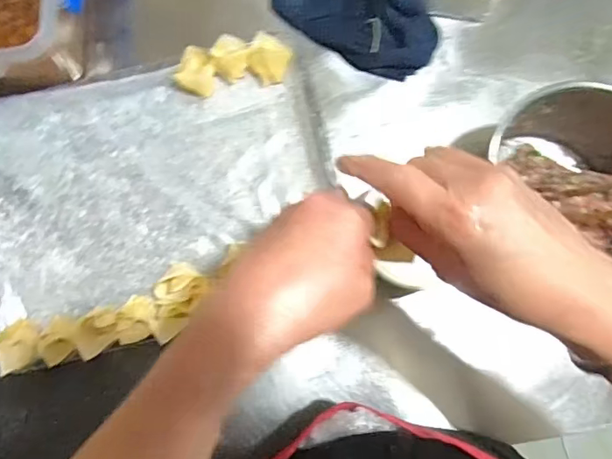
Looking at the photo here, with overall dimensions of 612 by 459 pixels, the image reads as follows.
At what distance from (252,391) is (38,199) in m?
0.306

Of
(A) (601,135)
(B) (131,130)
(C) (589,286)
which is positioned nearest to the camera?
(C) (589,286)

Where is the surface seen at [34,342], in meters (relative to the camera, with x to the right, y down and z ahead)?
(-0.271, 0.113, 0.478)

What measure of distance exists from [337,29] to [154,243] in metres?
0.292

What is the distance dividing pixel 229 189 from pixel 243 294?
0.280 meters

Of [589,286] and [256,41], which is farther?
[256,41]

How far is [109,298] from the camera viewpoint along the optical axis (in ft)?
1.655

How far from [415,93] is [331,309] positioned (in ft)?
1.149

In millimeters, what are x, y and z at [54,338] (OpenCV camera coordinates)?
(-249, 108, 477)

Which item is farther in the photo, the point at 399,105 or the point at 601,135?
the point at 399,105

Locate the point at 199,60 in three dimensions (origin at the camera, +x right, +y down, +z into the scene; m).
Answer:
(-0.110, -0.175, 0.507)

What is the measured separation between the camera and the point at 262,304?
0.251 metres

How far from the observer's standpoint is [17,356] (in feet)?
1.553

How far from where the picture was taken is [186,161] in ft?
1.718

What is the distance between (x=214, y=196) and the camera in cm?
51.8

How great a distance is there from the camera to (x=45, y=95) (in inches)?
20.22

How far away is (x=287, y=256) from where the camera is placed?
0.858 ft

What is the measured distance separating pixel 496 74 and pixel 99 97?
42.6 cm

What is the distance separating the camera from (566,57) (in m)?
0.530

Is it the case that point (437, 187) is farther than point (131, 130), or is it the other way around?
point (131, 130)

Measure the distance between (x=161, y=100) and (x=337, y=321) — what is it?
1.210 feet

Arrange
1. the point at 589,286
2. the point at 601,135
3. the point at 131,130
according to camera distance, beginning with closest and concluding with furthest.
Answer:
the point at 589,286
the point at 601,135
the point at 131,130

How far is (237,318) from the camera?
0.251 metres
